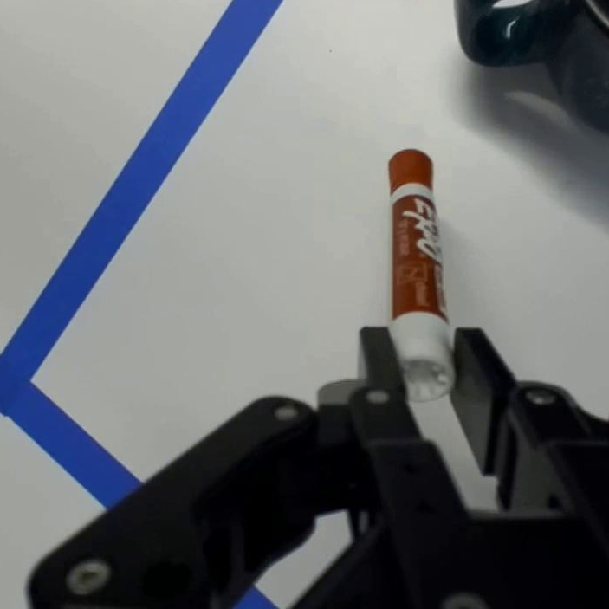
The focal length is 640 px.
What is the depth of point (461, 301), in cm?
28.2
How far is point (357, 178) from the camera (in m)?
0.297
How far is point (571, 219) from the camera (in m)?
0.271
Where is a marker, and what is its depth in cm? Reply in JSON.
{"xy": [421, 324], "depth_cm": 17.1}
